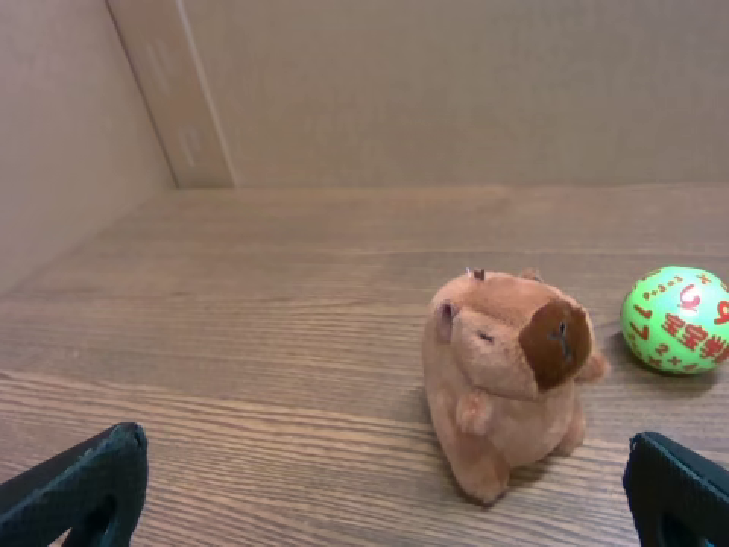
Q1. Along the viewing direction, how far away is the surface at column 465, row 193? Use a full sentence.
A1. The estimated depth of the surface at column 465, row 193 from the camera is 0.582 metres.

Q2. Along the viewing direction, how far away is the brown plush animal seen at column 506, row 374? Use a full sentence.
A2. The estimated depth of the brown plush animal seen at column 506, row 374 from the camera is 0.211 metres.

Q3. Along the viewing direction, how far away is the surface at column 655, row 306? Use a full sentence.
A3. The estimated depth of the surface at column 655, row 306 from the camera is 0.278 metres.

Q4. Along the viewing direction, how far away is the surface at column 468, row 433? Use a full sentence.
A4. The estimated depth of the surface at column 468, row 433 from the camera is 0.238 metres.

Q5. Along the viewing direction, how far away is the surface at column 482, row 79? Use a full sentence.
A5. The estimated depth of the surface at column 482, row 79 from the camera is 0.529 metres.

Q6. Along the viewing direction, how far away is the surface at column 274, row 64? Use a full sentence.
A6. The estimated depth of the surface at column 274, row 64 from the camera is 0.591 metres.

